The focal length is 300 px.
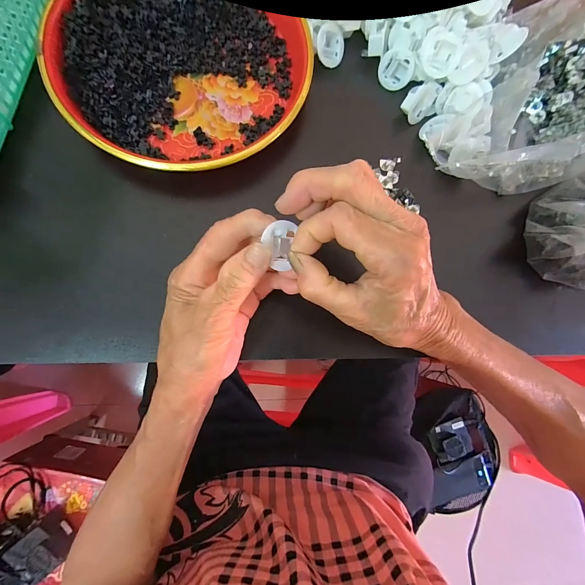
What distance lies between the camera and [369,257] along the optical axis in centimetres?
16.1

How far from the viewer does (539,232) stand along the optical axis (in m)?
0.269

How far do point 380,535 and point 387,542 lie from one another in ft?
0.045

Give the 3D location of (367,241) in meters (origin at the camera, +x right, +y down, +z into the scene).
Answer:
(0.040, -0.027, 0.159)

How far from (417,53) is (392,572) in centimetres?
43.9

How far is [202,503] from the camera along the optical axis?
0.327 m

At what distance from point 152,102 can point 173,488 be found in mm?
328

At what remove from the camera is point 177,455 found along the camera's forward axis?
230 mm

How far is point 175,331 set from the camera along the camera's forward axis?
0.188 meters

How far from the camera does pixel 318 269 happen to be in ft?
0.589

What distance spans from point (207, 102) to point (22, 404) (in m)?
0.968

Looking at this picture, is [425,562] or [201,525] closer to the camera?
[425,562]

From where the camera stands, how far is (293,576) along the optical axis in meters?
0.214

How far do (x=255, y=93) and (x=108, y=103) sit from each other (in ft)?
0.411

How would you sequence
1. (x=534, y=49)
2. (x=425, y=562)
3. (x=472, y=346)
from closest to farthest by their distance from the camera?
(x=472, y=346), (x=425, y=562), (x=534, y=49)

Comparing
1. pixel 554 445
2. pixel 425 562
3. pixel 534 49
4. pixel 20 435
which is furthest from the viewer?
pixel 20 435

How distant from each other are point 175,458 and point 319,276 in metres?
0.181

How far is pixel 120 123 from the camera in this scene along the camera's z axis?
249 mm

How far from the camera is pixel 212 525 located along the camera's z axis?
0.307 m

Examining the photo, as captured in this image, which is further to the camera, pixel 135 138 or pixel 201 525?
pixel 201 525

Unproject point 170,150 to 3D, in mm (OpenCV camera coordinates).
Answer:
(-108, -125, 263)

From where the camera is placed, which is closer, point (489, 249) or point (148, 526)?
point (148, 526)

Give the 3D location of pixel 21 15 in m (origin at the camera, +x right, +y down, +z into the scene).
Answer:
(-0.213, -0.218, 0.234)
